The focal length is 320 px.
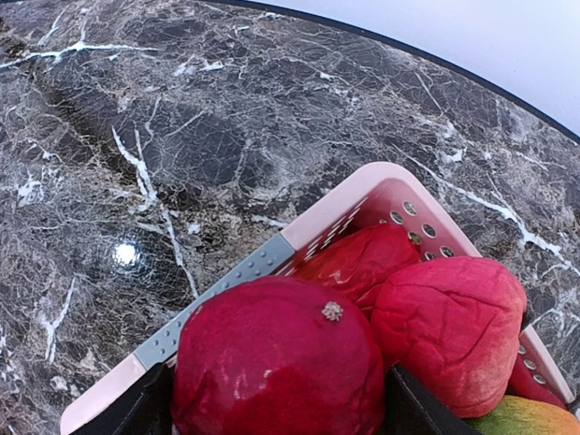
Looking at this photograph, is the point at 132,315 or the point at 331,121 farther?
the point at 331,121

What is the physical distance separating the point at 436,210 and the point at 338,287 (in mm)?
58

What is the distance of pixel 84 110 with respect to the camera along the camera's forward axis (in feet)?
0.753

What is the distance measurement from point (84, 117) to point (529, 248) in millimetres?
404

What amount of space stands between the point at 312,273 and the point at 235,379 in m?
0.083

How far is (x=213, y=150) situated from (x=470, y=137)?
0.720ft

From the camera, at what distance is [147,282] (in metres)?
0.199

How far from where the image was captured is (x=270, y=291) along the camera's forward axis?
8.9cm

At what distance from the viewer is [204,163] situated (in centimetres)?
22.4

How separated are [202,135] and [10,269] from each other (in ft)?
0.644

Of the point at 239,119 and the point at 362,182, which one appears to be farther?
the point at 239,119

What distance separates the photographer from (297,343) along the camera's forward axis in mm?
76

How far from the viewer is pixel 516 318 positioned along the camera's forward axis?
0.086 m

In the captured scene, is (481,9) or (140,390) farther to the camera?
(481,9)

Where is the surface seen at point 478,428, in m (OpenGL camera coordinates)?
(0.073, -0.080, -0.089)

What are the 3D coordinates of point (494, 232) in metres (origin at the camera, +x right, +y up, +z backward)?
(0.169, -0.012, -0.229)

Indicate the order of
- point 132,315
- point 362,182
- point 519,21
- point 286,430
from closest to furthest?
point 286,430 < point 362,182 < point 132,315 < point 519,21

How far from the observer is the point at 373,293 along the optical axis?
138 mm

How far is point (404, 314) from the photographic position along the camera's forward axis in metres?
0.103

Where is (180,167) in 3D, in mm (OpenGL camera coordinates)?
(-80, 36, -222)

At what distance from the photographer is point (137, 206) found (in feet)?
0.695

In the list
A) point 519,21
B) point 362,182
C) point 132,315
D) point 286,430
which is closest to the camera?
point 286,430

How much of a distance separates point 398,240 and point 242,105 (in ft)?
0.522
